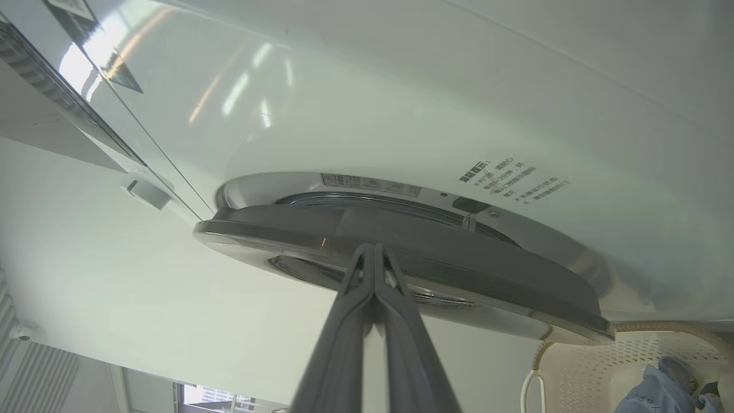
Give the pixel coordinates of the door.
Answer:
[487, 275]

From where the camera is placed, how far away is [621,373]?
0.433 metres

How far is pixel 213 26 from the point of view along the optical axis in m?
0.098

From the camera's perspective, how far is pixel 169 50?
0.114 meters

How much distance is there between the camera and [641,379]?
0.416m
